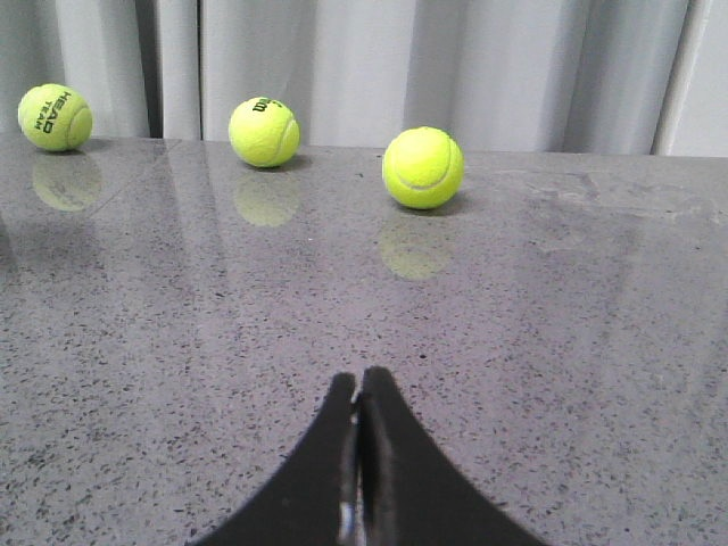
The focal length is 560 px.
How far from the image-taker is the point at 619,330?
0.312 metres

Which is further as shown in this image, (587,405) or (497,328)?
(497,328)

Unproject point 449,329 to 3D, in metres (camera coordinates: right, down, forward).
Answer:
(0.049, 0.038, 0.304)

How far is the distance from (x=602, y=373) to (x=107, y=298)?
0.267m

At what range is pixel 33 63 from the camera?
645 millimetres

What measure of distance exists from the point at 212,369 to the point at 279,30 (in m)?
0.462

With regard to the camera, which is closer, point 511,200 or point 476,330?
point 476,330

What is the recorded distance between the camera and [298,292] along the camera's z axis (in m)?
0.335

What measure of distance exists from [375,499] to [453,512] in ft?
0.059

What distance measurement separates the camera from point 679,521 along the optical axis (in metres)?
0.197

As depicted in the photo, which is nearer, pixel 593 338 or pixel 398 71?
pixel 593 338

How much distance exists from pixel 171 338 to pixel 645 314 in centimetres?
26.6

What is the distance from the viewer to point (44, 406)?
23.8 centimetres

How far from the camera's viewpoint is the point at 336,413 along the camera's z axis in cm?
9.3

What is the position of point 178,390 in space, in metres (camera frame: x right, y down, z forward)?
(-0.081, 0.058, 0.250)

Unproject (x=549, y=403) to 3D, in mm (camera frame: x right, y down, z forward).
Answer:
(85, 64, 252)

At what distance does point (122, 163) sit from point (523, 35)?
443mm

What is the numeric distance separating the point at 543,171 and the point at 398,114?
0.175 meters

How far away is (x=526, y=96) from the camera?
2.114 ft

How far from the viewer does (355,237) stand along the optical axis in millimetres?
415

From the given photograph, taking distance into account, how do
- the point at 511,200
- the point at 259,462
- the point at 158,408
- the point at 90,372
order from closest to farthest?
the point at 259,462
the point at 158,408
the point at 90,372
the point at 511,200

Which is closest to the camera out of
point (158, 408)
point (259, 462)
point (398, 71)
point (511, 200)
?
point (259, 462)

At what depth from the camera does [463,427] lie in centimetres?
23.6
